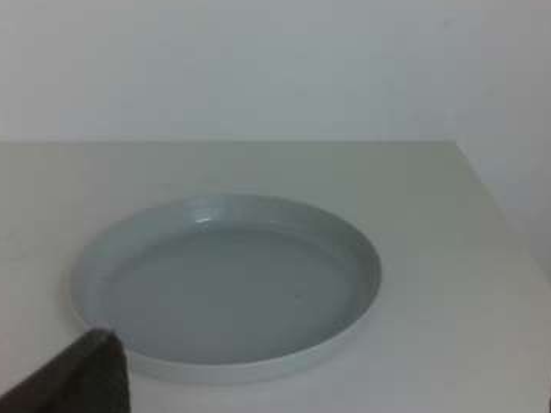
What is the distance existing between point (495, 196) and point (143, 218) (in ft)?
1.21

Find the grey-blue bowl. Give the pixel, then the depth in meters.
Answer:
[225,283], 0.440 meters

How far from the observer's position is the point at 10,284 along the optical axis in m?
0.44

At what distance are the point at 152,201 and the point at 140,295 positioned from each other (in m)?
0.13

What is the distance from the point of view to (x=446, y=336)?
1.294ft

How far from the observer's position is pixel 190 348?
384 millimetres

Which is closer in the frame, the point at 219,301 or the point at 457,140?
the point at 219,301

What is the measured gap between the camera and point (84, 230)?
503 mm

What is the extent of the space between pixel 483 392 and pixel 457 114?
0.34m

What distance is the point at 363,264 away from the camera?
442mm

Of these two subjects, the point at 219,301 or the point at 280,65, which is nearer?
the point at 219,301

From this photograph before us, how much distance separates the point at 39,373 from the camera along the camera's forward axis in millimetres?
99

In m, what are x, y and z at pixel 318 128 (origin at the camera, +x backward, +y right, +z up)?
(-0.645, 0.040, 0.072)

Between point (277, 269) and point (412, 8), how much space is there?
0.912 feet

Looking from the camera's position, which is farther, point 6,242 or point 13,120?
point 13,120

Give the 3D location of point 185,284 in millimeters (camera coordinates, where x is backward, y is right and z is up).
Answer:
(-440, -56, -49)

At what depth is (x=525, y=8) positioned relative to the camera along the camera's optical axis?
1.964 ft

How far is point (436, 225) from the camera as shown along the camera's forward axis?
0.51 m
